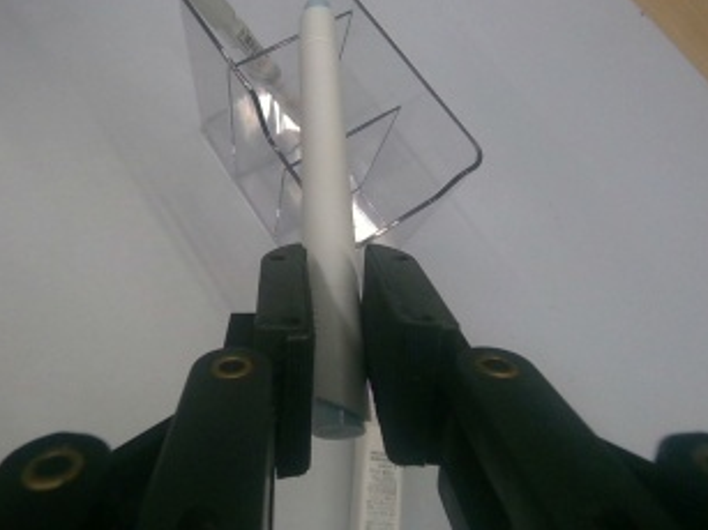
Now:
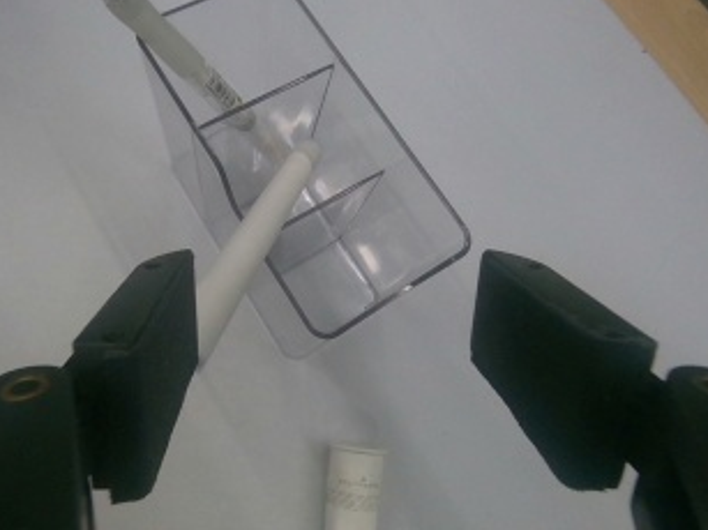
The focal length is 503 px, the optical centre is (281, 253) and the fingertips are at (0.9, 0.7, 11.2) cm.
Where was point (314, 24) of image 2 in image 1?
out of view
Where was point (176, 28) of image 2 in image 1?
out of view
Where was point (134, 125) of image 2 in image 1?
[166, 95]
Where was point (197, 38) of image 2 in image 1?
out of view
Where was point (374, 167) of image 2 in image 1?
[392, 104]
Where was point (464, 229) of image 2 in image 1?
[477, 147]
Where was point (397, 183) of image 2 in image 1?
[413, 116]
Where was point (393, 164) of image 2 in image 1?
[410, 99]
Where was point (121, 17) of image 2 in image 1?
out of view
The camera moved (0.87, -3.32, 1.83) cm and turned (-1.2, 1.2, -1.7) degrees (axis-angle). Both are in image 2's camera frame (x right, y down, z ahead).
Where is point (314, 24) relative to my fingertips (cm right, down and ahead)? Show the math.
Match in image 1: out of view, so can't triangulate
Depth by eye ≈ 18.6 cm
Right of the camera = (x - centre x) · depth / focal length = (314 - 281) · 18.6 / 503 = 1.2 cm
Down from the camera = (y - centre y) · depth / focal length = (24 - 253) · 18.6 / 503 = -8.5 cm
From the fingertips = (right, down, depth) - fingertips = (1.2, -8.5, 18.6) - (0.9, 0.7, 11.2) = (0.3, -9.2, 7.4) cm
If I closed now, would that point be between the fingertips? no
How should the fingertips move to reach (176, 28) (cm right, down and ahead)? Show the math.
Match in image 1: out of view, so can't triangulate
Depth by eye ≈ 17.6 cm
Right of the camera = (x - centre x) · depth / focal length = (176 - 281) · 17.6 / 503 = -3.7 cm
Down from the camera = (y - centre y) · depth / focal length = (28 - 253) · 17.6 / 503 = -7.9 cm
From the fingertips = (right, down, depth) - fingertips = (-3.7, -7.9, 17.6) - (0.9, 0.7, 11.2) = (-4.6, -8.6, 6.4) cm
If I closed now, would that point be between the fingertips? no
